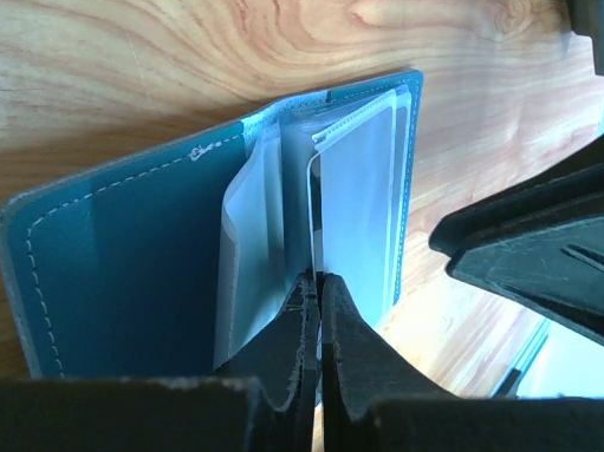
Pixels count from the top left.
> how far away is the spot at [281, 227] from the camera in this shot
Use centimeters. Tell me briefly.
Seen from the camera, the spot at [281, 227] lies at a depth of 13.7 cm.
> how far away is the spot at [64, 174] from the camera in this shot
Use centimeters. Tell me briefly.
Seen from the camera, the spot at [64, 174] lies at a depth of 9.9 cm.
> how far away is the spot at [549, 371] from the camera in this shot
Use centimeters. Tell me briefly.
Seen from the camera, the spot at [549, 371] lies at a depth of 78.3 cm.
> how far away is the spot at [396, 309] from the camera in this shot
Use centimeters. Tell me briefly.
Seen from the camera, the spot at [396, 309] lies at a depth of 25.2 cm.
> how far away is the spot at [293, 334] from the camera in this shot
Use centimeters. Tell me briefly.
Seen from the camera, the spot at [293, 334] lies at a depth of 9.8 cm.
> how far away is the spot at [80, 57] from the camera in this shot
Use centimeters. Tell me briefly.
Seen from the camera, the spot at [80, 57] lies at a depth of 9.5 cm.
